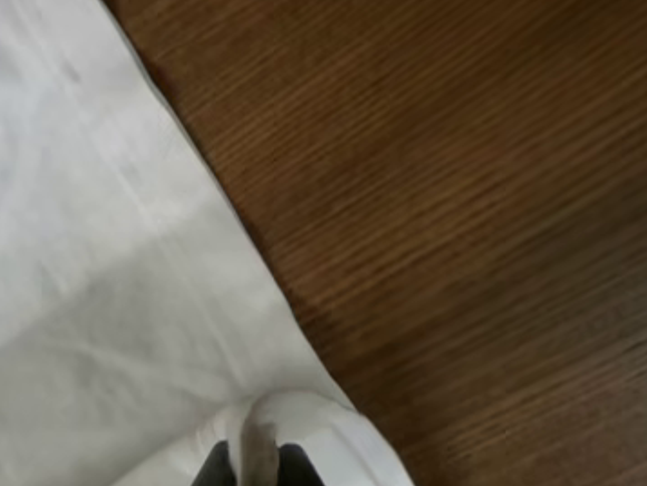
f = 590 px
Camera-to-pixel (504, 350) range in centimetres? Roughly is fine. 18
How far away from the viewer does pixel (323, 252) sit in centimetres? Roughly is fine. 18
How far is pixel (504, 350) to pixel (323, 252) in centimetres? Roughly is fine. 6
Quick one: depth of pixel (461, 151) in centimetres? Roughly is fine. 18
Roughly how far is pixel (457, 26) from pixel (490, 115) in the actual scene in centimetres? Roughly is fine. 3
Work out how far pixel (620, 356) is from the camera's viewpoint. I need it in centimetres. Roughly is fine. 18
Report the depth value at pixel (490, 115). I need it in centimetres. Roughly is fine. 18
